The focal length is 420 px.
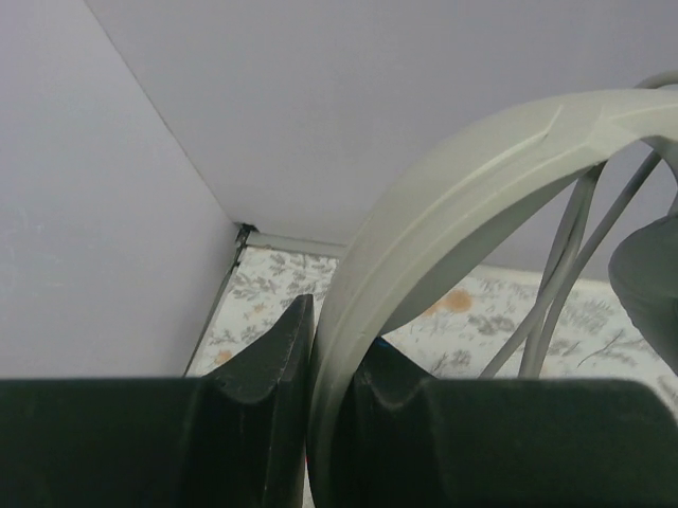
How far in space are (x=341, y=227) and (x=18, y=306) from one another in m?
0.334

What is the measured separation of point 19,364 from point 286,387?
13.84 inches

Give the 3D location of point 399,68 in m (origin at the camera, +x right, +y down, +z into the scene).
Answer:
(0.053, -0.146, 0.319)

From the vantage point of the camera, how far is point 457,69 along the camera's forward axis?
1.009 ft

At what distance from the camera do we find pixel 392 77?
1.076 ft

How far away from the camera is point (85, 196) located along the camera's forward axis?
14.25 inches

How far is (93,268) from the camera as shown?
37.9 centimetres

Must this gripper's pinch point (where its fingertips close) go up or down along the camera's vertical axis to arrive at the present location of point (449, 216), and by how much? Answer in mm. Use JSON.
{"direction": "up", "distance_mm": 26}

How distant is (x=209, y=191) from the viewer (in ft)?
1.750

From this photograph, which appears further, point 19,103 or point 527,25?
point 19,103

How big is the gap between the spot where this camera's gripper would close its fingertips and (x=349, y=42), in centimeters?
24.5

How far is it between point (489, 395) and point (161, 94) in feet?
1.479

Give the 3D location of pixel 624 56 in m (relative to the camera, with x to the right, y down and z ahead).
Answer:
(0.192, -0.132, 0.268)

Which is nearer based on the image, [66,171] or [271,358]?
[271,358]

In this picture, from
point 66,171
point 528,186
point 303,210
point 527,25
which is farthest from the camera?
point 303,210

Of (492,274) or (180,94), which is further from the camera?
(492,274)

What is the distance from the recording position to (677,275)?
0.126 metres

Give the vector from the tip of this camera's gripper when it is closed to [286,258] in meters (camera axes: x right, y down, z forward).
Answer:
(-0.056, -0.017, 0.389)

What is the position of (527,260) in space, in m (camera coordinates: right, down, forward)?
(0.222, 0.003, 0.468)

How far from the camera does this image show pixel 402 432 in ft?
0.144

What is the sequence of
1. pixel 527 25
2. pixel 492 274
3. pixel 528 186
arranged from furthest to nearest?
pixel 492 274
pixel 527 25
pixel 528 186

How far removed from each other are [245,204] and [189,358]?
20.4cm

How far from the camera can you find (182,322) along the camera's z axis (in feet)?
1.651

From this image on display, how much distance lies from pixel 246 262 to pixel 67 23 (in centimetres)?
30.9

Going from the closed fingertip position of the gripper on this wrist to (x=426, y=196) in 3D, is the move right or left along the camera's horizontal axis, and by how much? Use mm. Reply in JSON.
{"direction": "right", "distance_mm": 22}

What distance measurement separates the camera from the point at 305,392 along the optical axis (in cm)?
10.2

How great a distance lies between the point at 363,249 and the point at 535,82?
0.907 ft
